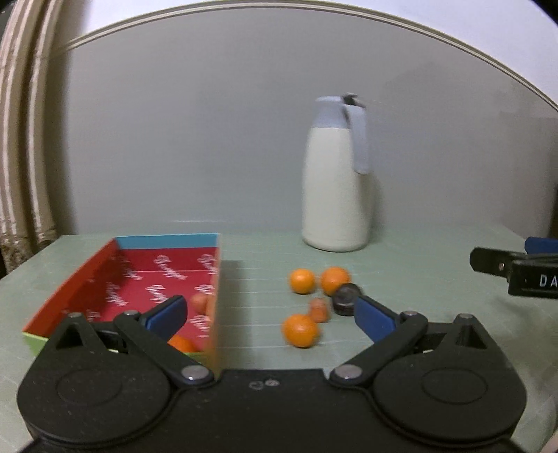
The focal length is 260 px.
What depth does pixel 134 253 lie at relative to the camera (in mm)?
350

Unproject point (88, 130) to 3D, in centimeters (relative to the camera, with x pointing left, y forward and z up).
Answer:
(46.3, 48.6, 26.5)

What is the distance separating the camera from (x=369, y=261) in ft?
1.339

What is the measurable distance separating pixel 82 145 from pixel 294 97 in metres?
0.531

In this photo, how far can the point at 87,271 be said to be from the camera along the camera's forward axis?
252mm

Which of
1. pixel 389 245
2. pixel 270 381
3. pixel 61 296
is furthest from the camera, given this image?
pixel 389 245

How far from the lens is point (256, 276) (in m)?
0.370

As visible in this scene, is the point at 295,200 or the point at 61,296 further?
the point at 295,200

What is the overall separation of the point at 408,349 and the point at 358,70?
0.602 meters

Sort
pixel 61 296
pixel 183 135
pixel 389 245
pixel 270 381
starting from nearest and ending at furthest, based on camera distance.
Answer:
1. pixel 270 381
2. pixel 61 296
3. pixel 389 245
4. pixel 183 135

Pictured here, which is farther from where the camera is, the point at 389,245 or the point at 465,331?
the point at 389,245

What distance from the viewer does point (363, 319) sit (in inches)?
5.10

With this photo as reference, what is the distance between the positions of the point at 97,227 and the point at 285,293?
0.542 m

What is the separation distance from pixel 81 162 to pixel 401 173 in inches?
31.63

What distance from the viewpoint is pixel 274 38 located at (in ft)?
1.484

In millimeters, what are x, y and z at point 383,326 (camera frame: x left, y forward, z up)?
(-50, 107, -41)

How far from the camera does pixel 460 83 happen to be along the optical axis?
48.4 cm

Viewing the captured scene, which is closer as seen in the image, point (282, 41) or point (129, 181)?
point (282, 41)

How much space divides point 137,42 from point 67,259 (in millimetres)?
518

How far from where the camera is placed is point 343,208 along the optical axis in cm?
41.5

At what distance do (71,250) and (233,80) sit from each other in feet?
1.651

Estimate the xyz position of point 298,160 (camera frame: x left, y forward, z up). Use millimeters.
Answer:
(-51, 545, 167)

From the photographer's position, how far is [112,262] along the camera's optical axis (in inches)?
12.58
